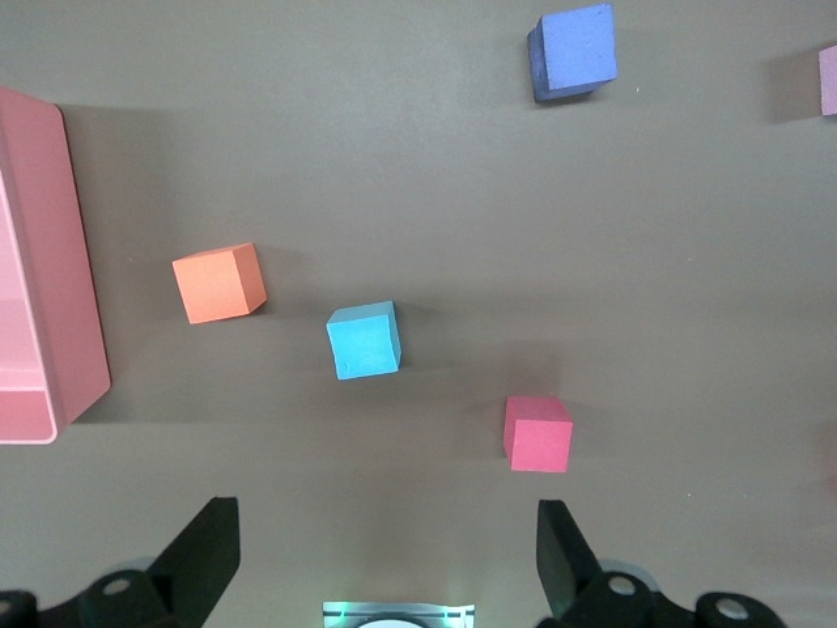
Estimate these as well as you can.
[request] Which direction, left or right as seen in the image, should the block @ column 364, row 330 be nudged to get it farther from the orange cube @ column 219, row 281?
[reply] Right
[request] If the image were flipped top to bottom before planning, on which side, left or right, would the orange cube @ column 219, row 281 appear?
[reply] Left
